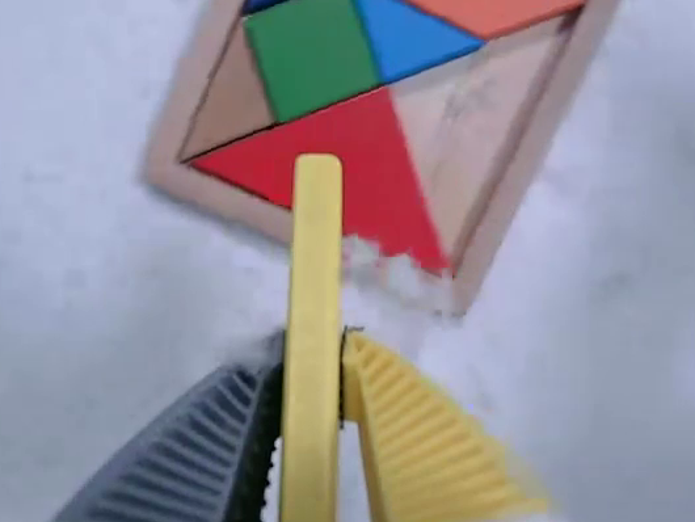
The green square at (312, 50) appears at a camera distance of 0.196 m.
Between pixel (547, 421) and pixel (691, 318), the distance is 0.062 m.
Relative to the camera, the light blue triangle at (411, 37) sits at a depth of 0.196 m.
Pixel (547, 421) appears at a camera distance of 0.217 m.
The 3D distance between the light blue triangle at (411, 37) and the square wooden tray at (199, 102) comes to 0.075 m.
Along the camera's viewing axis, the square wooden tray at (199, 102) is 0.202 m out.
